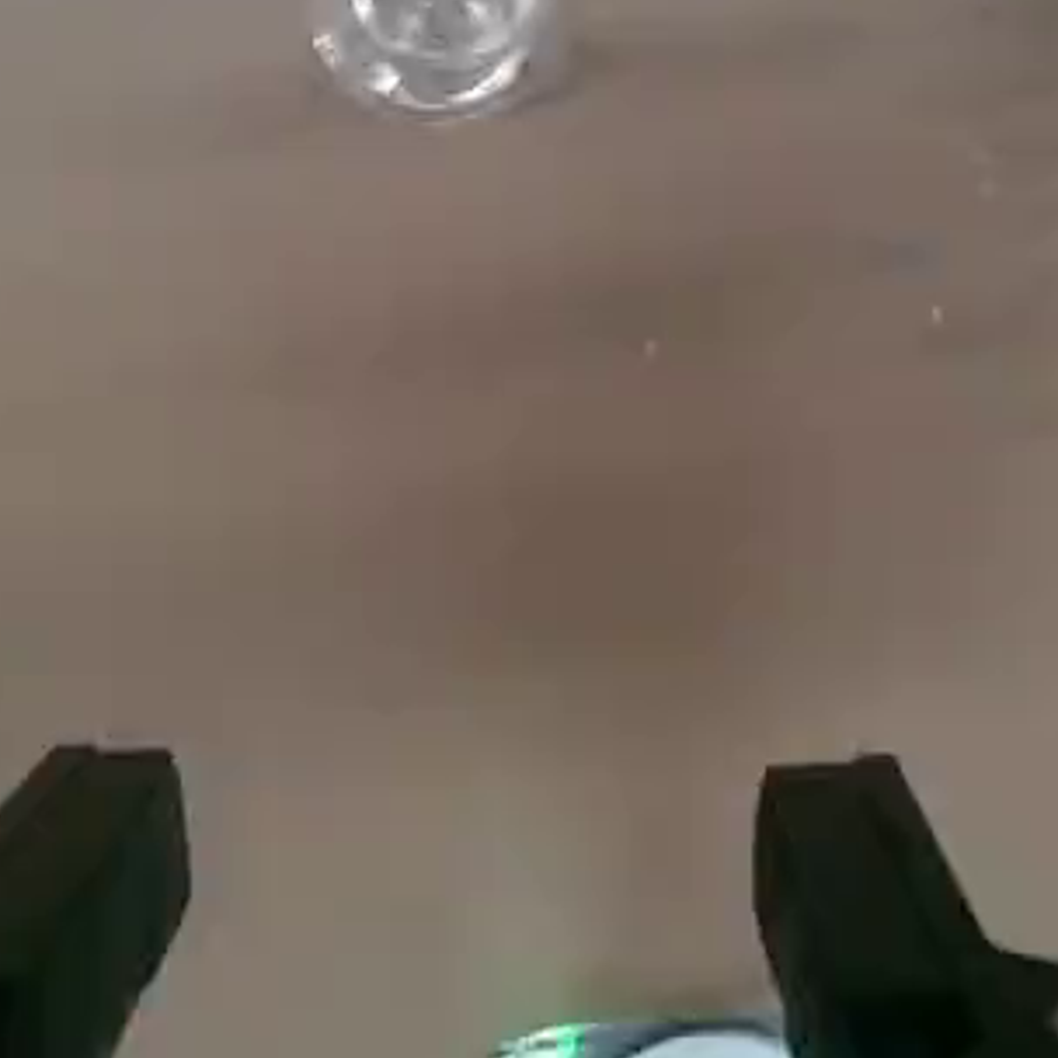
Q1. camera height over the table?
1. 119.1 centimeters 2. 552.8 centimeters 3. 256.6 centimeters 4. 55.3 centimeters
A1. 4

